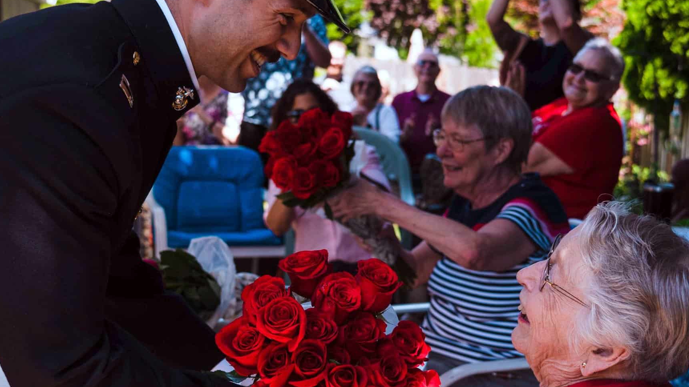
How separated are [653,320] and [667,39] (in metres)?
10.3

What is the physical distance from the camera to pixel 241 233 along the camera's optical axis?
6.39 m

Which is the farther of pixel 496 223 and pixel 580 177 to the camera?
pixel 580 177

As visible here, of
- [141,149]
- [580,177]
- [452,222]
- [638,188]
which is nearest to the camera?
[141,149]

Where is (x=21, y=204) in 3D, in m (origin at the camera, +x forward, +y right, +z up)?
(1.14, -0.46, -0.02)

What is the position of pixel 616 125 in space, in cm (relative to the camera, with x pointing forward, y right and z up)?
(419, 143, 36)

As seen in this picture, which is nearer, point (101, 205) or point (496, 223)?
point (101, 205)

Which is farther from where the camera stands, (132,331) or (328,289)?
(132,331)

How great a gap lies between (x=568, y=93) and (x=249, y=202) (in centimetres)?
297

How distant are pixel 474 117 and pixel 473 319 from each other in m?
0.75

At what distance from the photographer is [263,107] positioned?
601 centimetres

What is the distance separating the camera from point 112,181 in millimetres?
1249

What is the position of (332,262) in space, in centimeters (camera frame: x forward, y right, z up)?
(362, -5, -31)

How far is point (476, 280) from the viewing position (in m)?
2.71

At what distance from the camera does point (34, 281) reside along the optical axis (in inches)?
45.2

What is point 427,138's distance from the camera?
249 inches

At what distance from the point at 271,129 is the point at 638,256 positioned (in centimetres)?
334

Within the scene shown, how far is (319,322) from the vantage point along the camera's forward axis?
1.39m

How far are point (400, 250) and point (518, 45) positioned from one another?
2569 millimetres

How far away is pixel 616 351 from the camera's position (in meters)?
1.60

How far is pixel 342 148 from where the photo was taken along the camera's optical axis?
2706 millimetres

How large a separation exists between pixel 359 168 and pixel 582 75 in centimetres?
133

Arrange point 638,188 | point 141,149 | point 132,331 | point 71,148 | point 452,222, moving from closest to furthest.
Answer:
1. point 71,148
2. point 141,149
3. point 132,331
4. point 452,222
5. point 638,188
